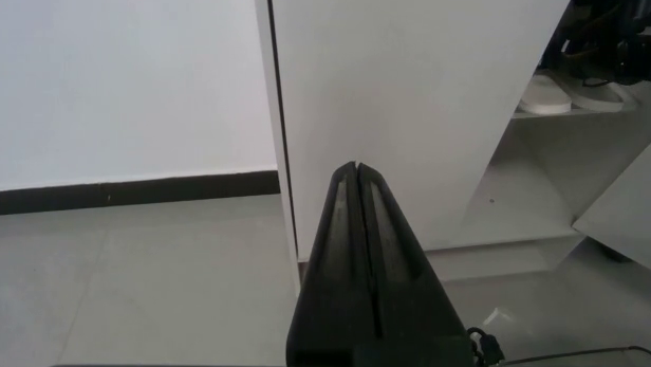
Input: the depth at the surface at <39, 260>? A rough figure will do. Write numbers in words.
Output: Seventy-three centimetres.
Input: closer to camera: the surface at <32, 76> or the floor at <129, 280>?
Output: The surface at <32, 76>.
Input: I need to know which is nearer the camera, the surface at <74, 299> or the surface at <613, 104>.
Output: The surface at <613, 104>.
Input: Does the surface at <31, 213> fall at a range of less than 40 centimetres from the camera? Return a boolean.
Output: False
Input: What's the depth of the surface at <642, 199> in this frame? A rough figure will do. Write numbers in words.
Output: Fifty-three centimetres.
